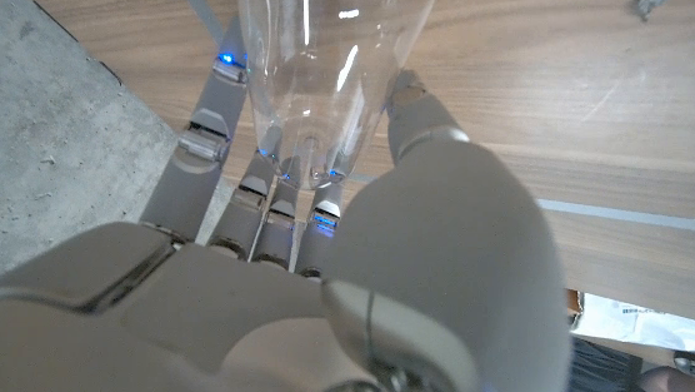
Judge whether the surface at column 577, row 280 lies more than 200 millimetres away from the camera.
A. No
B. Yes

B

Along the viewing direction, how far away is the surface at column 31, row 199?
A. 285 millimetres
B. 150 millimetres
C. 544 millimetres

A

Need depth of the surface at column 592, row 175 from the camera.
A. 256 millimetres
B. 593 millimetres
C. 169 millimetres
D. 390 millimetres

A

Could you figure out which of the surface at column 116, row 151 and the surface at column 18, row 231 is farther away?
A. the surface at column 18, row 231
B. the surface at column 116, row 151

B

For this image, is the surface at column 626, row 91 less than 300 millimetres away from the camera?
A. No
B. Yes

B

How far away does the surface at column 227, row 8 sit from the point where this was shot?
A. 1540 millimetres
B. 793 millimetres
C. 408 millimetres
D. 210 millimetres

D

